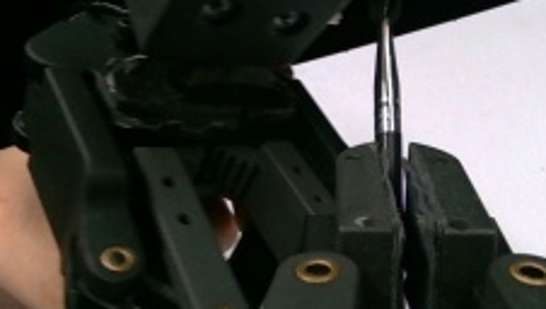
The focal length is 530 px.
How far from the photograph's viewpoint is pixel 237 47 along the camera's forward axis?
130 mm

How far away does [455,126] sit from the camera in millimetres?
381

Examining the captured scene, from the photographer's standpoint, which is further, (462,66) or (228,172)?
(462,66)

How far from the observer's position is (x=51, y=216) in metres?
0.12

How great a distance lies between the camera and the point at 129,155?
0.406 feet

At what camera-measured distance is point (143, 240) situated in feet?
0.36

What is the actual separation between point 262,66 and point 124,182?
0.171 feet

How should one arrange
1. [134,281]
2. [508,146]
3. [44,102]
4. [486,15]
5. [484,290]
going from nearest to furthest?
[484,290] → [134,281] → [44,102] → [508,146] → [486,15]

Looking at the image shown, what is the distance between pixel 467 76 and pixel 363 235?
40.3 cm

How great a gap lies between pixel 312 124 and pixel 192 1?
5.5 centimetres

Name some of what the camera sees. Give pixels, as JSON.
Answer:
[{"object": "thin black brush handle", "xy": [387, 88]}]

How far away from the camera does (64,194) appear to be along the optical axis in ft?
0.39

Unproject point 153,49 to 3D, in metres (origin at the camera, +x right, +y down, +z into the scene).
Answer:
(-0.027, -0.024, 0.124)

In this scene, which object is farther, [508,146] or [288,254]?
[508,146]

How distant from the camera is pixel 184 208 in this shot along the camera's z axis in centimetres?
11.3

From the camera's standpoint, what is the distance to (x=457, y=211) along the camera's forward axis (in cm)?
7.7

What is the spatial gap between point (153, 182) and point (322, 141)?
0.05 meters

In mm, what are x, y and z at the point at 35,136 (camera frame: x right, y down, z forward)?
(-55, -4, 131)
